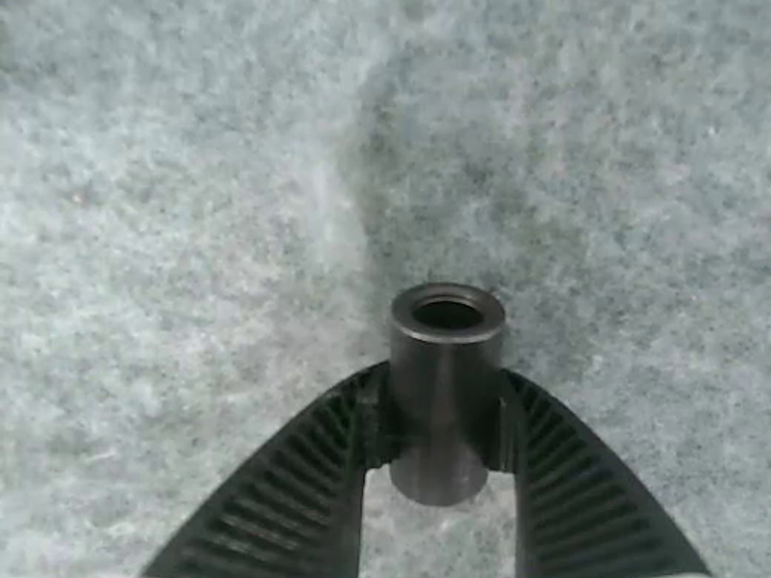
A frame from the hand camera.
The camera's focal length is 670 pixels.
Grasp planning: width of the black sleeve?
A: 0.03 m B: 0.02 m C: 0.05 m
B
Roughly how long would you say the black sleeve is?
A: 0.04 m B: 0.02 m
A
